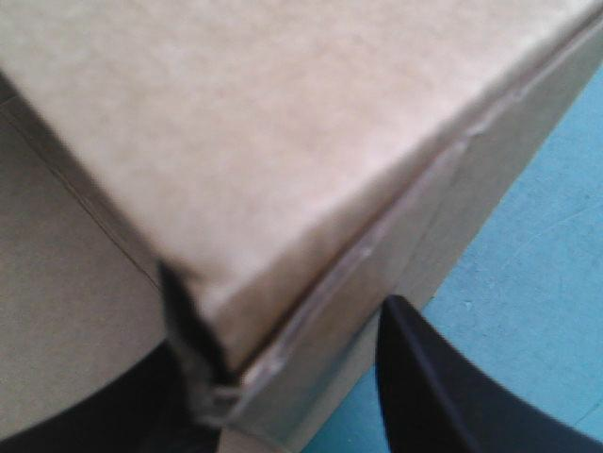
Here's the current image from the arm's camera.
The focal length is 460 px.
1. Can you tell how far the spot at column 545, row 291 is from the camera? In centimetres, please.
23.3 cm.
2. Determine the distance from the spot at column 428, row 403 to the spot at column 196, row 390. In centimetres, please.
3.9 cm.
3. Find the distance between the spot at column 551, row 440 and the camera. In centimetres, please.
6.3 cm.
4. Distance of the spot at column 57, row 371 relative to the spot at column 551, row 440? In centimetres, please.
23.1 cm.
5. what is distance between the spot at column 547, row 154 and the spot at column 55, row 227
In centimetres, please.
28.1 cm.
6. How far away from the viewer does the spot at column 547, row 154 sit? In centimetres, please.
26.6 cm.
